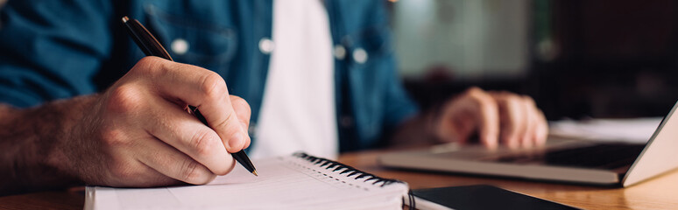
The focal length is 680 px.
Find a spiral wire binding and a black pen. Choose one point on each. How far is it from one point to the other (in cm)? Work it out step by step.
Spiral wire binding: pixel (346, 170), depth ≈ 42.0 cm
Black pen: pixel (161, 52), depth ≈ 43.2 cm
Difference in the image plane ≈ 13.8 cm
Depth difference = 43.2 − 42.0 = 1.2 cm
Total distance = √(difference in the image plane² + depth difference²) = √(13.8² + 1.2²) = 13.9 cm
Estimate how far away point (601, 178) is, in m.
0.482
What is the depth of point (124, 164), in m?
0.406
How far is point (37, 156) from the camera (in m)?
0.470
